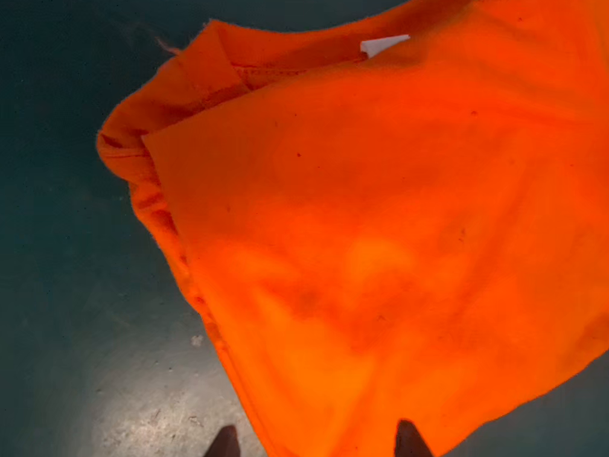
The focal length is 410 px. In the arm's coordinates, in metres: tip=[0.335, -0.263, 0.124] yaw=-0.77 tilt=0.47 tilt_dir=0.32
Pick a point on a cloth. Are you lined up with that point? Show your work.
Cloth: at (381, 210)
Where the gripper would land: (273, 298)
Gap right in the image ≈ 0.050 m
Gap up in the image ≈ 0.033 m
Image right, in the arm's axes = (cos(yaw), sin(yaw)) = (cos(-0.77), sin(-0.77)) = (0.718, -0.696)
Image up, in the arm's axes = (-sin(yaw), cos(yaw)) = (0.696, 0.718)
Move = gap right · image right + gap up · image up = 0.050 · (0.718, -0.696) + 0.033 · (0.696, 0.718) = (0.059, -0.011) m
Target = tip + move = (0.335, -0.263) + (0.059, -0.011) = (0.394, -0.274) m
Length of the move = √(0.059² + (-0.011)²) = 0.060 m
Lined up (within 0.02 m)? 0.060 ≥ 0.02, so no
